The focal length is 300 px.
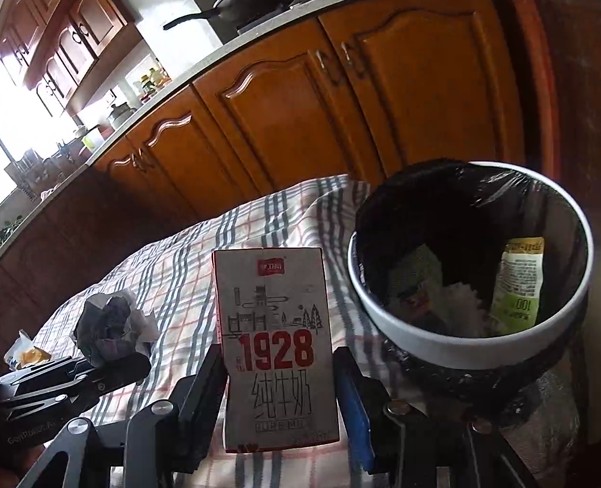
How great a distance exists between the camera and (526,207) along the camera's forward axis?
219 millimetres

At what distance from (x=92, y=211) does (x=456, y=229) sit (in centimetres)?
159.2

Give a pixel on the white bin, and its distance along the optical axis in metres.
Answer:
(463, 345), 0.132 metres

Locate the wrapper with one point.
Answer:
[109, 326]

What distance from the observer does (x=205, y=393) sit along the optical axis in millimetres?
75

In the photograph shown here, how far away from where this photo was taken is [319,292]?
0.394 ft

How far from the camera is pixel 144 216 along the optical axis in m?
1.372

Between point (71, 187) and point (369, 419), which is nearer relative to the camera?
point (369, 419)

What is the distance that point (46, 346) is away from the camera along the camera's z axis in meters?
0.457

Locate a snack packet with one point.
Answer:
(27, 355)

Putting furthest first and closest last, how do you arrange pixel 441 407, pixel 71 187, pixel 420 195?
1. pixel 71 187
2. pixel 420 195
3. pixel 441 407

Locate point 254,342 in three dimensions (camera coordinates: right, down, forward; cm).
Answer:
(-1.7, 3.6, 10.4)

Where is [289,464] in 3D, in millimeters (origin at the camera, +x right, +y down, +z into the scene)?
(-4, 131, 140)

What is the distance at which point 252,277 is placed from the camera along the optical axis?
0.378ft

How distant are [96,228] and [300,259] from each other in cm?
156.6

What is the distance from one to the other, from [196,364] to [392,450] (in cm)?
22.4

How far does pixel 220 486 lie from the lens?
14.0cm

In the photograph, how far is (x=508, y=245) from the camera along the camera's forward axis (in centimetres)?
23.7

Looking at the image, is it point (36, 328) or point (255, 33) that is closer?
point (255, 33)

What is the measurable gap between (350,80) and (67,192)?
4.570 feet
